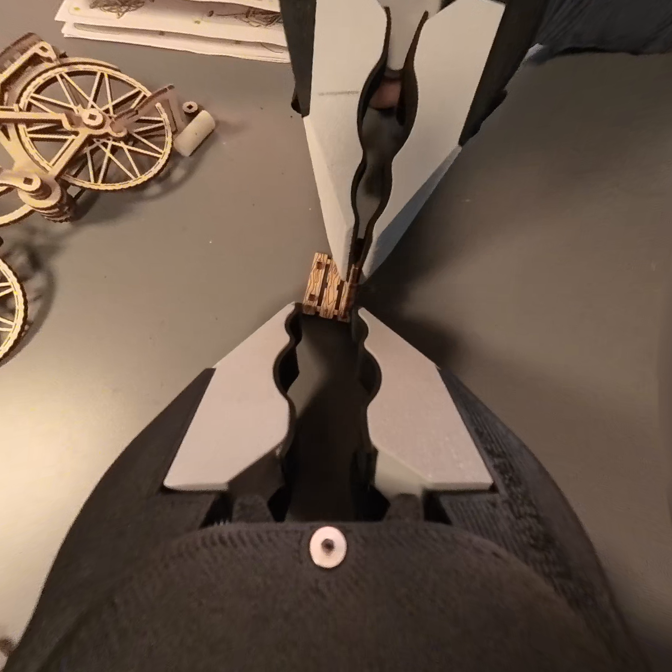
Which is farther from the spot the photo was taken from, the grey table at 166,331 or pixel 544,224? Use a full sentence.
Ranking the grey table at 166,331 and pixel 544,224 by depth, the farther comes out as pixel 544,224.
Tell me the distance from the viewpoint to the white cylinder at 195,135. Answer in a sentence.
The distance between the camera and the white cylinder at 195,135 comes out to 17.3 centimetres.
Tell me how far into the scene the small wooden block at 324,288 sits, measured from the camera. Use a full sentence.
The camera is separated from the small wooden block at 324,288 by 15.2 centimetres.
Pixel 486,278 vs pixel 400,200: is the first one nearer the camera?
No
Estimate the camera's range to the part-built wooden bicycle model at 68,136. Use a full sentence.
The depth of the part-built wooden bicycle model at 68,136 is 14.9 centimetres.
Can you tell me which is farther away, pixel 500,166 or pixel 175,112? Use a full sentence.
Between pixel 500,166 and pixel 175,112, the object deeper in the scene is pixel 500,166.
